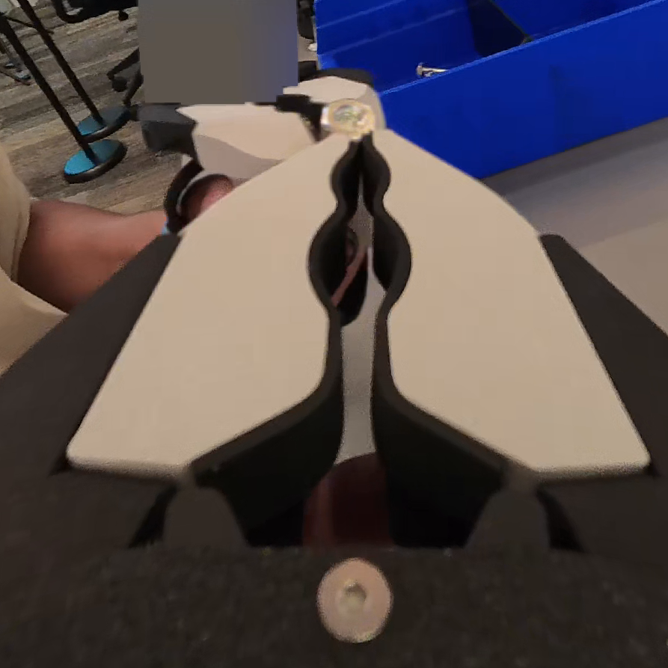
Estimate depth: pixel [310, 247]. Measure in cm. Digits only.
9.3

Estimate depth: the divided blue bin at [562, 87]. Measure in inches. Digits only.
14.5

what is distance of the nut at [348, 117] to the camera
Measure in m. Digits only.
0.142

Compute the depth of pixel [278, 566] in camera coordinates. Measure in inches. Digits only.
2.3

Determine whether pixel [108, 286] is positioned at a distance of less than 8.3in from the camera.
Yes

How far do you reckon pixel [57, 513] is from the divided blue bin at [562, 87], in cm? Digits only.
39.5

